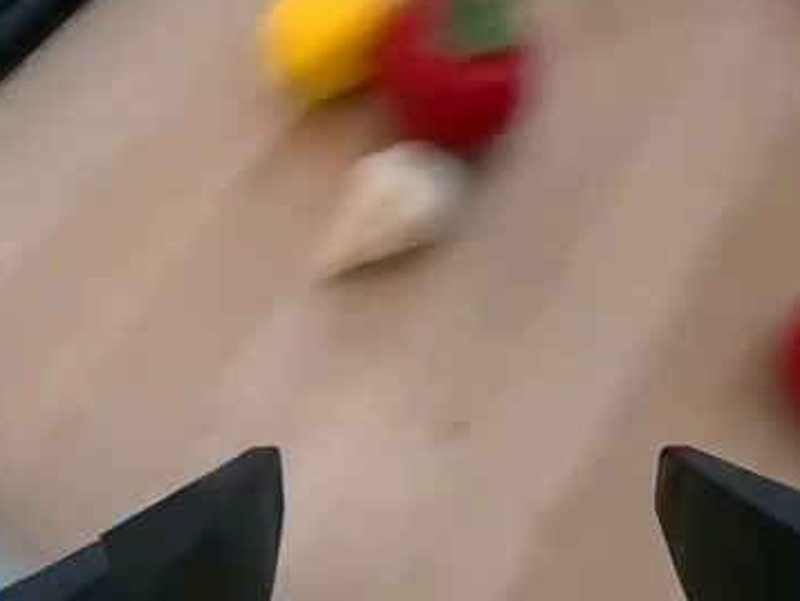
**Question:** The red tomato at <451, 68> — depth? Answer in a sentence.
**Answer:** The z-distance from the camera to the red tomato at <451, 68> is 11 inches.

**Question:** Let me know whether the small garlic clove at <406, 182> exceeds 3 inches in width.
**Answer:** No

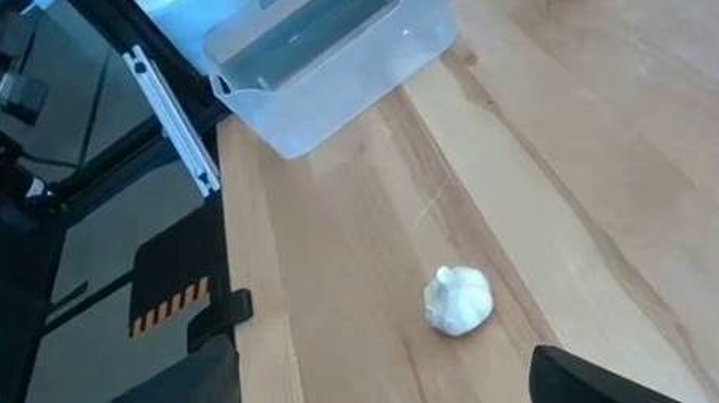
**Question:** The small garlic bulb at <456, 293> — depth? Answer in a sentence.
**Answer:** The z-distance from the camera to the small garlic bulb at <456, 293> is 10 inches.

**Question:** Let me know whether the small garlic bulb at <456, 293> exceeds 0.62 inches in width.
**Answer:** Yes

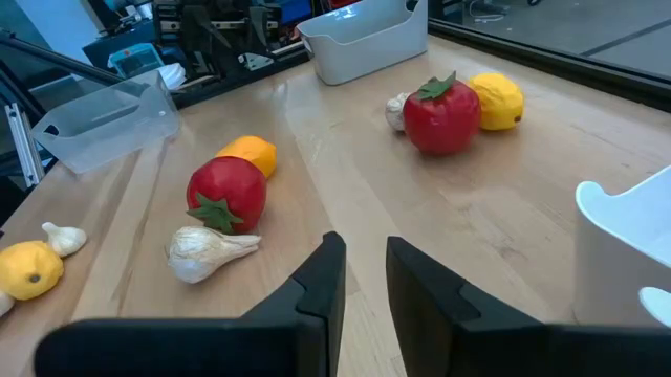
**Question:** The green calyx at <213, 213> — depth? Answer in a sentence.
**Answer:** The z-distance from the camera to the green calyx at <213, 213> is 11 inches.

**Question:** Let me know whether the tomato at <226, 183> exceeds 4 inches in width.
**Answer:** No

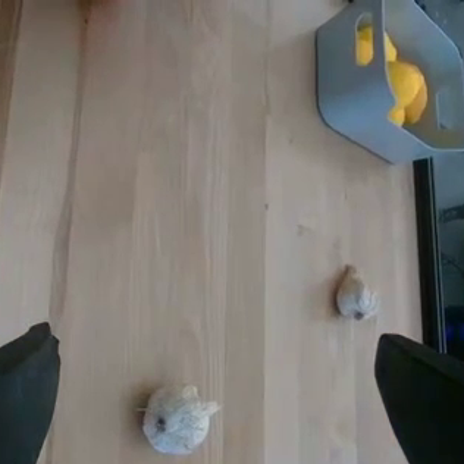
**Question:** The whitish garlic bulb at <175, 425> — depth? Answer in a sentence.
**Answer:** The z-distance from the camera to the whitish garlic bulb at <175, 425> is 12 inches.

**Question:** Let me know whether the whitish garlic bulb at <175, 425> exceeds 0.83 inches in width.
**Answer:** Yes

